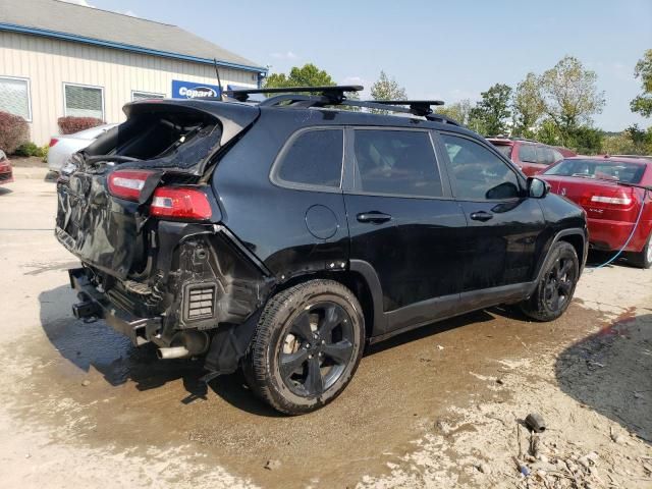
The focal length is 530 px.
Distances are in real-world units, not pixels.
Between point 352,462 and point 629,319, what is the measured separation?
4023mm

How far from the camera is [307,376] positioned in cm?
337

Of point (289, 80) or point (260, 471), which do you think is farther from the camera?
point (289, 80)

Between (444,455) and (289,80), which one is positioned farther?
(289,80)

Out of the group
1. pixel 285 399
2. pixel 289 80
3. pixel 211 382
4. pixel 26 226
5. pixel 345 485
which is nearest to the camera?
pixel 345 485

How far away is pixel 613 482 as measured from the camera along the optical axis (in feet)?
9.12

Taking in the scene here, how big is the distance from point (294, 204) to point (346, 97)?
1.25 metres

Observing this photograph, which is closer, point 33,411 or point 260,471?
point 260,471

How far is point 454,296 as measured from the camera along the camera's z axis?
13.6ft

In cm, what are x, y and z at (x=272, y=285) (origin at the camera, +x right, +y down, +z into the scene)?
(-31, 24, 304)

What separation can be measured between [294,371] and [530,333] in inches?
107

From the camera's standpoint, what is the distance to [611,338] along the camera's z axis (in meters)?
4.95

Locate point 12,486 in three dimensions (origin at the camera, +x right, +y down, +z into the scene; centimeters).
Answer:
(-153, 118, 261)

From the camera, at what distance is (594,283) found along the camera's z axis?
6.92 metres

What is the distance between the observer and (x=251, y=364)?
311 cm

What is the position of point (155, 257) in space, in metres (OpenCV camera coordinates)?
(-0.92, 0.07, 2.88)

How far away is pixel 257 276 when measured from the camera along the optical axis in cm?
298

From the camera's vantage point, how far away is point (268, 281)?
9.93ft

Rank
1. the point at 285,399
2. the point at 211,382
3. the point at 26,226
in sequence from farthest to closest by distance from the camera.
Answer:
the point at 26,226 → the point at 211,382 → the point at 285,399

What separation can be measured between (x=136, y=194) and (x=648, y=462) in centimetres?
322

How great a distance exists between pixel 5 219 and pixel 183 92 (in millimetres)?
12328

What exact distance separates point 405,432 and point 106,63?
18.5 m

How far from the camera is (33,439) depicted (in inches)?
118
